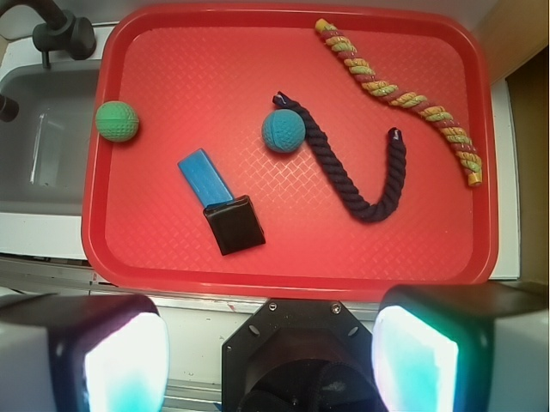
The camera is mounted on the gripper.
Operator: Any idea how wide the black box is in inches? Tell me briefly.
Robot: Just about 1.7in.
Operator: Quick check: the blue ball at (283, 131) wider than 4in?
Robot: No.
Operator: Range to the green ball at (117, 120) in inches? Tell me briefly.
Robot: I'd estimate 10.9in.
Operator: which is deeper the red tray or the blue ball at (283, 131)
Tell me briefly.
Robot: The red tray is more distant.
